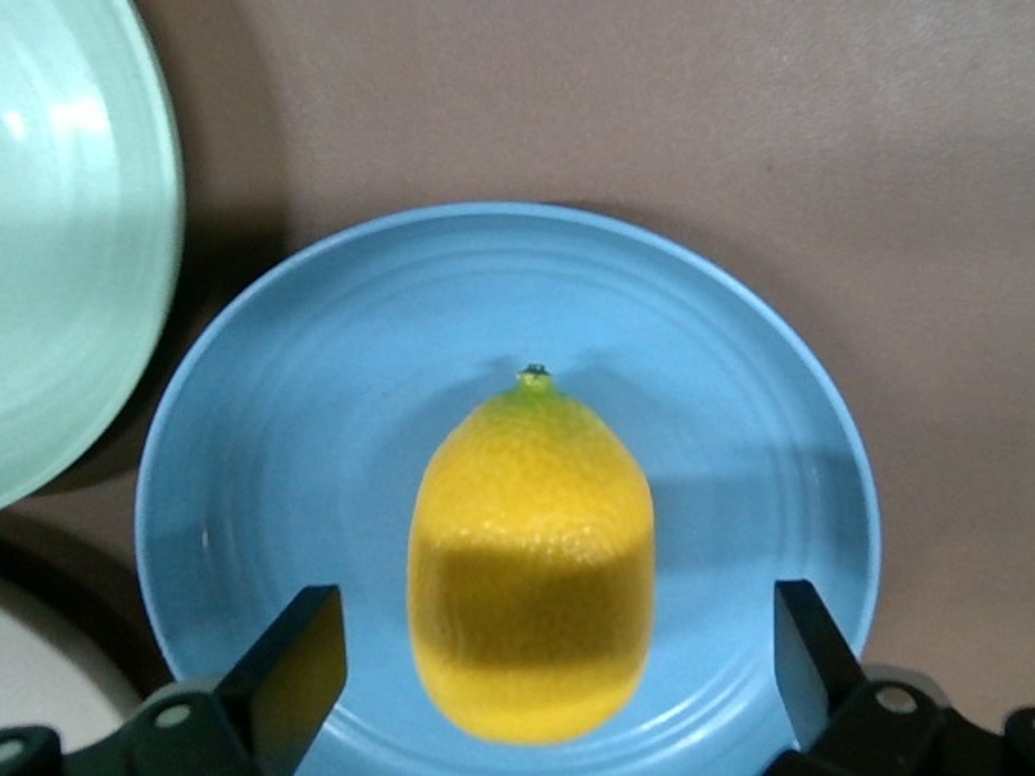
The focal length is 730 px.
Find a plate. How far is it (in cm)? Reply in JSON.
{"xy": [305, 416], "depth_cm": 19.7}
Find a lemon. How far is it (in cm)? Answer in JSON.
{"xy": [531, 548], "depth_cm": 15.2}
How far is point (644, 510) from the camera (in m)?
0.169
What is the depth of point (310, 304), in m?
0.183
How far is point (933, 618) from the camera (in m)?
0.225
